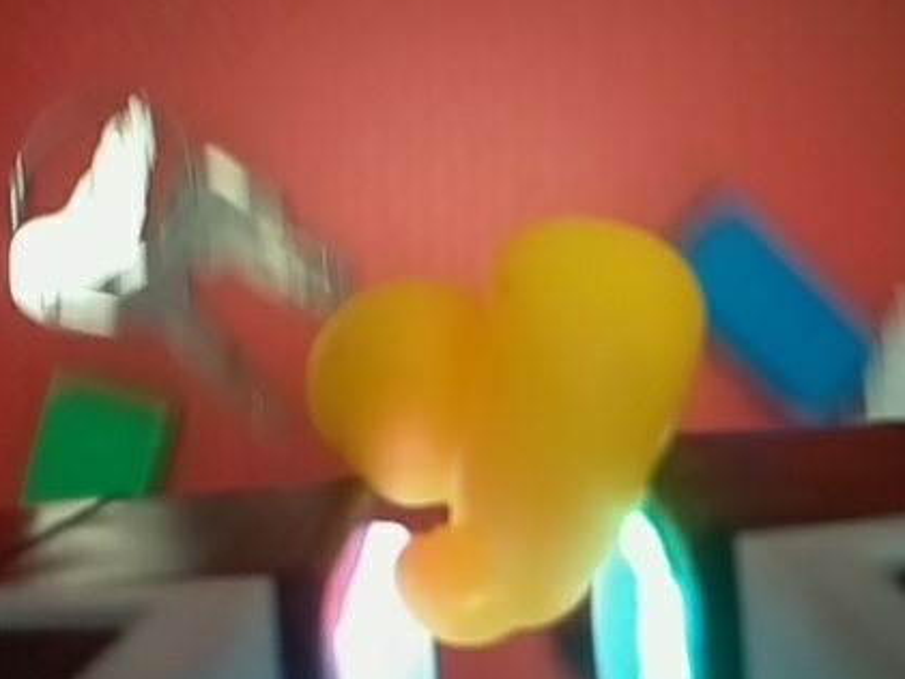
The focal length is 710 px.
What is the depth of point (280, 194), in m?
0.196
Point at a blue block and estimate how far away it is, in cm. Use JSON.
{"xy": [798, 344], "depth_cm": 20.5}
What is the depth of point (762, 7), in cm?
21.3
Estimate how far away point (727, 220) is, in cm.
20.5
